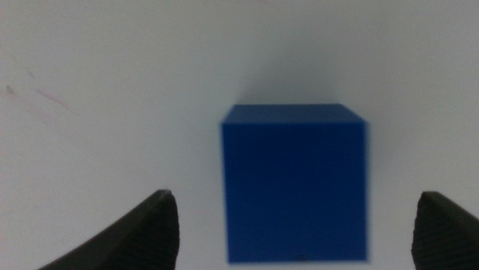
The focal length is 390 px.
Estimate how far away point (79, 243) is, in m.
0.184
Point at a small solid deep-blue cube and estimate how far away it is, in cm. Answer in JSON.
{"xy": [295, 144], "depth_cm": 12.9}
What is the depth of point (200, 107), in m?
0.176
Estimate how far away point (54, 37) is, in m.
0.172
